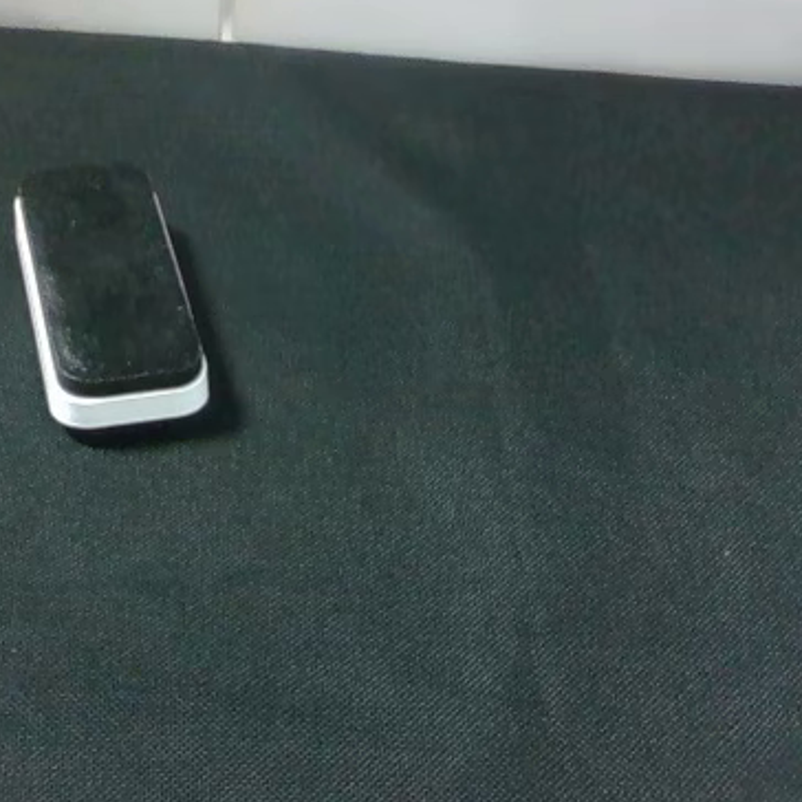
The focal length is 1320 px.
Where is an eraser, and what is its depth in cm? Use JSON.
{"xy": [109, 294], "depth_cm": 50.2}
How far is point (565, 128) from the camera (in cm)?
63.4
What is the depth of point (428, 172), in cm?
60.7
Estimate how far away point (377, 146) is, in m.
0.618
